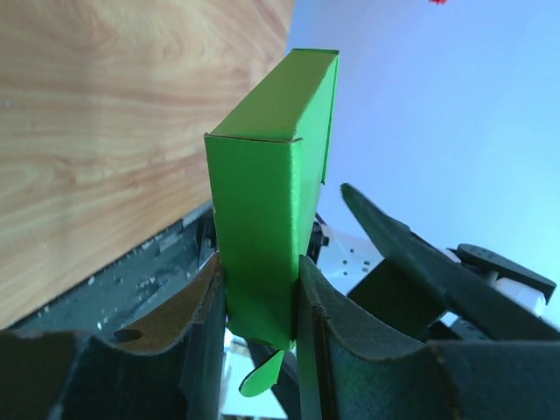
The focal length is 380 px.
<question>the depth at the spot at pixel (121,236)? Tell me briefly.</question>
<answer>It's 0.291 m away.</answer>
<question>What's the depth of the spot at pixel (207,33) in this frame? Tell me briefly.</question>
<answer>That's 0.354 m.</answer>
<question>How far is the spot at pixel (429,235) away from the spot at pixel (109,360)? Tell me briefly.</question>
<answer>approx 0.851 m</answer>
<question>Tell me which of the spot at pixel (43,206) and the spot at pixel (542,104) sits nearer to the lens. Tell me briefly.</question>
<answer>Looks like the spot at pixel (43,206).</answer>
